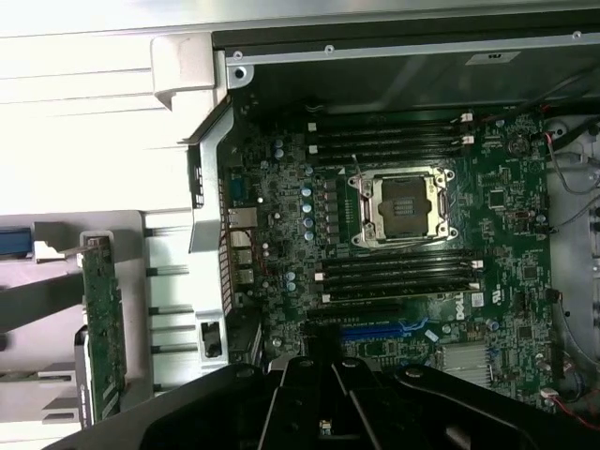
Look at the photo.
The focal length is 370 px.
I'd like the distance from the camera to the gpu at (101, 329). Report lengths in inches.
Approx. 12.0 in
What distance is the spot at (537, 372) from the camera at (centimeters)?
Approx. 36.1 cm
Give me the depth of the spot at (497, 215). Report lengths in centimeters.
Approx. 35.4 cm
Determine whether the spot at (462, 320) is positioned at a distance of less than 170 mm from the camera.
No
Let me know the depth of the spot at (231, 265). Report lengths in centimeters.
Approx. 32.1 cm
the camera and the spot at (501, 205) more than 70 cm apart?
No
